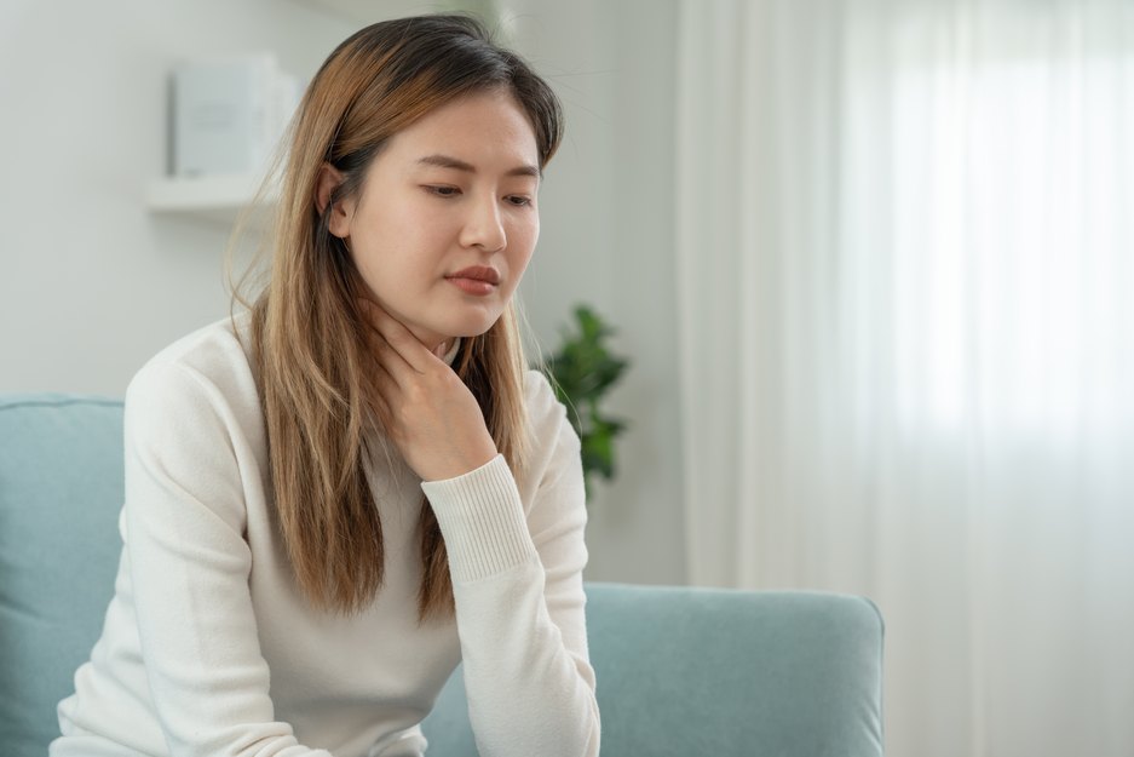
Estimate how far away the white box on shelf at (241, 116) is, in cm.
238.7
